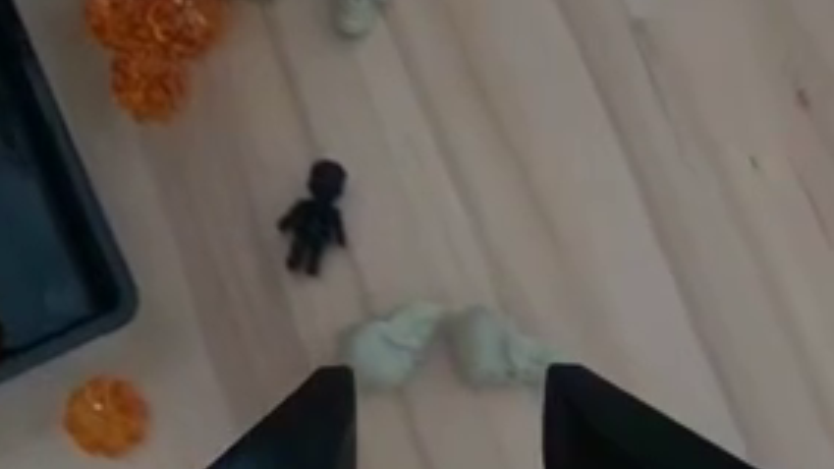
**I need the width of the translucent orange bead-like pumpkin at x=104, y=414.**
Approx. 23 millimetres

